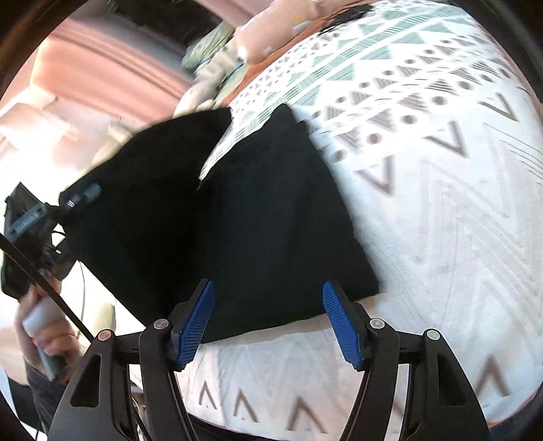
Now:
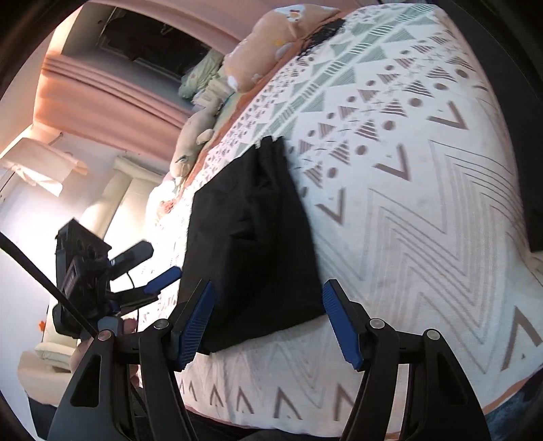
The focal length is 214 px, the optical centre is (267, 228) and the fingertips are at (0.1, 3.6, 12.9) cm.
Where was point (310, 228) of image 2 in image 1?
[348, 199]
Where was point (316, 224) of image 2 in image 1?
[357, 193]
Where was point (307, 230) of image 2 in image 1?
[342, 203]
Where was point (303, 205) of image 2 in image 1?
[335, 173]
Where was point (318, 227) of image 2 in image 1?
[359, 196]
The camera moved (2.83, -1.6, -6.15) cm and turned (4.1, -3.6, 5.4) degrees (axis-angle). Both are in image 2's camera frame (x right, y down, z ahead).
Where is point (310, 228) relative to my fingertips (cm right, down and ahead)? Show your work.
Match in image 1: (348, 199)
Lens distortion: small
Corrected for the turn = (348, 199) rotated by (-4.1, 3.6, -5.4) degrees = (361, 206)
Disparity in x = 361 - 310 = 51 px
Pixels from centre = 361 - 267 = 94 px
Depth = (focal length · move right - pixels from centre · move ahead) / disparity = (214 · 2.83 - 94 · (-6.15)) / 51 = (605.62 - (-578.1)) / 51 = 1183.72 / 51 = 23.2 cm
Right of the camera = (x - centre x) · depth / focal length = (310 - 267) · 23.2 / 214 = 4.7 cm
Down from the camera = (y - centre y) · depth / focal length = (228 - 228) · 23.2 / 214 = 0.0 cm
Offset = (right, down, depth) - fingertips = (4.7, 0.0, 23.2) - (0.1, 3.6, 12.9) = (4.6, -3.6, 10.3) cm
Would the fingertips close on that exact spot? no
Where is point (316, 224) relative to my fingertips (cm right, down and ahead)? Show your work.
Match in image 1: (357, 193)
Lens distortion: small
Corrected for the turn = (357, 193) rotated by (-4.1, 3.6, -5.4) degrees = (369, 199)
Disparity in x = 369 - 316 = 53 px
Pixels from centre = 369 - 267 = 102 px
Depth = (focal length · move right - pixels from centre · move ahead) / disparity = (214 · 2.83 - 102 · (-6.15)) / 53 = (605.62 - (-627.3)) / 53 = 1232.92 / 53 = 23.3 cm
Right of the camera = (x - centre x) · depth / focal length = (316 - 267) · 23.3 / 214 = 5.3 cm
Down from the camera = (y - centre y) · depth / focal length = (224 - 228) · 23.3 / 214 = -0.4 cm
Offset = (right, down, depth) - fingertips = (5.3, -0.4, 23.3) - (0.1, 3.6, 12.9) = (5.2, -4.0, 10.4) cm
Would the fingertips close on that exact spot? no
